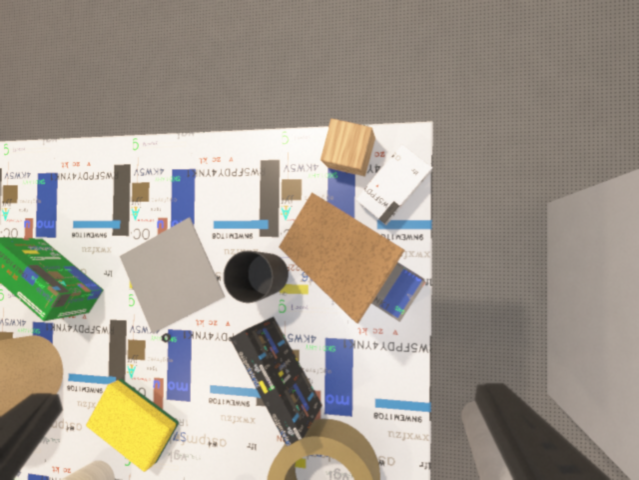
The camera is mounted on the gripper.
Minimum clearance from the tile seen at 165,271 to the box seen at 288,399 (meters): 0.05 m
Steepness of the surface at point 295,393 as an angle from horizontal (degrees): 90°
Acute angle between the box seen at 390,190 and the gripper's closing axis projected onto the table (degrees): 48°
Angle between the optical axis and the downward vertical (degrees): 12°
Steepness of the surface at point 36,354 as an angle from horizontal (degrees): 88°
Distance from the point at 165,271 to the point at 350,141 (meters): 0.27 m
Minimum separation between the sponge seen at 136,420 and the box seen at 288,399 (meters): 0.15 m
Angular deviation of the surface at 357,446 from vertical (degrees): 0°
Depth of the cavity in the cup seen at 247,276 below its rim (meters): 0.06 m
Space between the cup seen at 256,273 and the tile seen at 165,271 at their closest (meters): 0.04 m
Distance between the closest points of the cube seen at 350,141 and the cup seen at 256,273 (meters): 0.11 m
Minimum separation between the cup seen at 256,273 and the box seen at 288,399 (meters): 0.02 m
